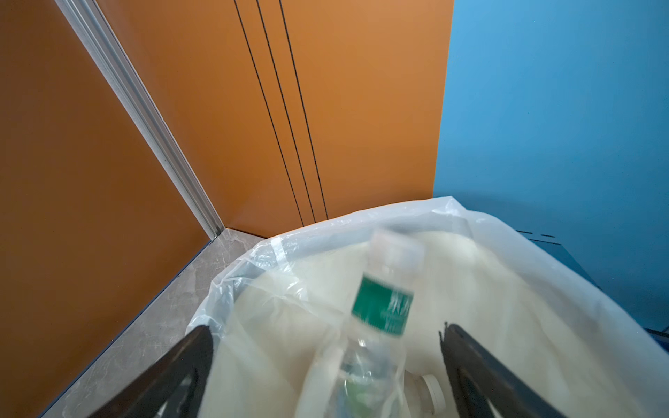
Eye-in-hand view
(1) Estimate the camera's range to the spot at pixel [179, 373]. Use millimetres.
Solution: 76 millimetres
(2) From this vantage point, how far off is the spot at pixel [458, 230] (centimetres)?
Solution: 19.8 centimetres
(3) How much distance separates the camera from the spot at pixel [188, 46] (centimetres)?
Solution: 40.1 centimetres
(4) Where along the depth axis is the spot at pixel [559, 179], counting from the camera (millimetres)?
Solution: 284 millimetres
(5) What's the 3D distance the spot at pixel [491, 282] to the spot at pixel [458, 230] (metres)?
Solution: 0.044 metres
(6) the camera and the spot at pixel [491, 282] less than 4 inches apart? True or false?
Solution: false
